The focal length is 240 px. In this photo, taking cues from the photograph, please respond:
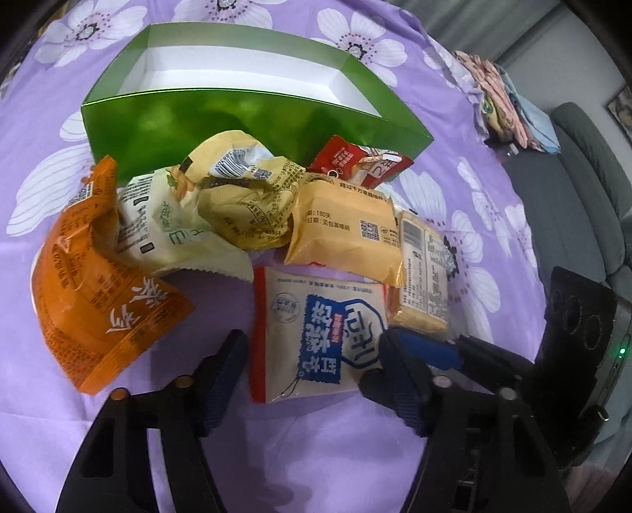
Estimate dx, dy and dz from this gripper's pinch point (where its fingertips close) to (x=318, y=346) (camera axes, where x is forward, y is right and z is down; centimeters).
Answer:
(-0.8, 0.3, 0.5)

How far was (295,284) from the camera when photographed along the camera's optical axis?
134mm

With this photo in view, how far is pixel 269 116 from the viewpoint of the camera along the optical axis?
0.121m

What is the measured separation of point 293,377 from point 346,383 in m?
0.030

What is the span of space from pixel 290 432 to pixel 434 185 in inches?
12.80

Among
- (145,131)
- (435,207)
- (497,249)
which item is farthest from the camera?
(497,249)

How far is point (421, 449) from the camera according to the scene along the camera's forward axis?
5.05 inches

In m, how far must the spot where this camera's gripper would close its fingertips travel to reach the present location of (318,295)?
0.021

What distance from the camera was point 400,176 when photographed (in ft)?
0.844

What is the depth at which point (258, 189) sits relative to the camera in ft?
0.370

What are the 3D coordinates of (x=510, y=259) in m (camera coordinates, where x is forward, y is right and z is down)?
(0.362, 0.386, -0.021)

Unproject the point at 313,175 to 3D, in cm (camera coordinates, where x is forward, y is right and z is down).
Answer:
(15.7, 0.0, -6.4)

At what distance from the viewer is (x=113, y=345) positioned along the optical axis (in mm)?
71

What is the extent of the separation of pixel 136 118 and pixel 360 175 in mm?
167

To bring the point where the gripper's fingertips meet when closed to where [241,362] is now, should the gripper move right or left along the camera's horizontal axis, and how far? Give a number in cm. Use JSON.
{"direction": "left", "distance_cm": 3.3}

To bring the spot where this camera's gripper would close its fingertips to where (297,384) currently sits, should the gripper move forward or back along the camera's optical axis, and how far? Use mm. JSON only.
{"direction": "back", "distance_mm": 19}

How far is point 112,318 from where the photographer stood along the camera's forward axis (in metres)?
0.065

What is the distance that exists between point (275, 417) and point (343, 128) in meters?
0.184

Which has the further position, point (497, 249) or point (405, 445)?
point (497, 249)

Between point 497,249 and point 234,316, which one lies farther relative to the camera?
point 497,249

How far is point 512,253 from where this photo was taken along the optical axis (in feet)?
1.277

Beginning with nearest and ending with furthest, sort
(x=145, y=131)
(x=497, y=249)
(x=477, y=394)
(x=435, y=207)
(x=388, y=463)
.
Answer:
1. (x=477, y=394)
2. (x=145, y=131)
3. (x=388, y=463)
4. (x=435, y=207)
5. (x=497, y=249)

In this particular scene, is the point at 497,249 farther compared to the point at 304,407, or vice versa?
the point at 497,249

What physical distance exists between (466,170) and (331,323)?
453mm

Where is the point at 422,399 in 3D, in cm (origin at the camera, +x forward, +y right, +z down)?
(6.6, 3.6, 4.3)

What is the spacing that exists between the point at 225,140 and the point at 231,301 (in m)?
0.085

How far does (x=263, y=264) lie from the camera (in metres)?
0.143
